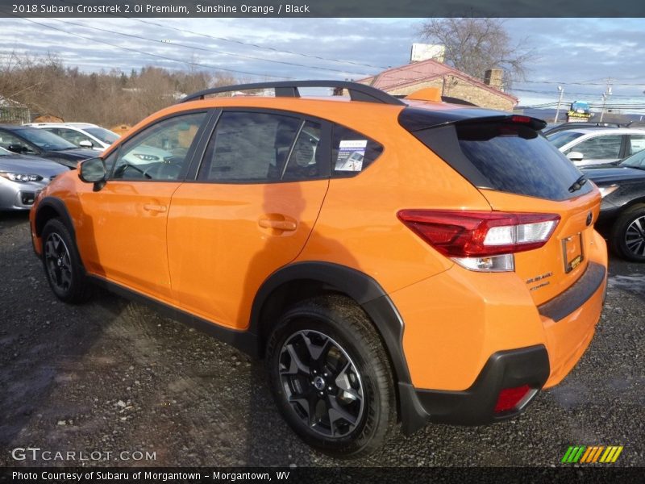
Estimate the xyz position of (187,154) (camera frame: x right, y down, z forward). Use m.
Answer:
(-0.85, -0.55, 2.95)

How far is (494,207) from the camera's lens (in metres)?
1.89

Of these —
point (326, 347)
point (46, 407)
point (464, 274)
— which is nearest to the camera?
point (464, 274)

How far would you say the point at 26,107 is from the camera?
26.7 meters

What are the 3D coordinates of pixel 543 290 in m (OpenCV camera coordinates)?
(0.95, 0.21, 2.04)

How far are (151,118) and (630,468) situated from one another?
348 cm

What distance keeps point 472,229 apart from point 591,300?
3.14ft

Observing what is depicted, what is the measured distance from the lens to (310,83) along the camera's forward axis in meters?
2.65

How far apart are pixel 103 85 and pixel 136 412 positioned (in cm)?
5442

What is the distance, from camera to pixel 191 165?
2.89 metres

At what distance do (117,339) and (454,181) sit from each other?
271 cm

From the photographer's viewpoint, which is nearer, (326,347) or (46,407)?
(326,347)

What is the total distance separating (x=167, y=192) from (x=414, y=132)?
1.58 meters

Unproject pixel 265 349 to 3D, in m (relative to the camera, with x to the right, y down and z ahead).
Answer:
(-0.31, 0.59, 2.59)

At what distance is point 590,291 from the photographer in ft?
7.73

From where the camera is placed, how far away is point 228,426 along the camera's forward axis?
2.55 meters

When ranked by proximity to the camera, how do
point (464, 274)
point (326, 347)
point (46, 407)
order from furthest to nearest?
point (46, 407) → point (326, 347) → point (464, 274)

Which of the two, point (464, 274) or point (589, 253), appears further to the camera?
point (589, 253)

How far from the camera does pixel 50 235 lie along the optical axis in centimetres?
404

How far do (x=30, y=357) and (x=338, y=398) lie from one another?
2250 millimetres

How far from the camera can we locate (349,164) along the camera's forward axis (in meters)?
2.25

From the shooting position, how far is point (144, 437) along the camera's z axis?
2.44 metres

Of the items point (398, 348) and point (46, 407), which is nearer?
point (398, 348)
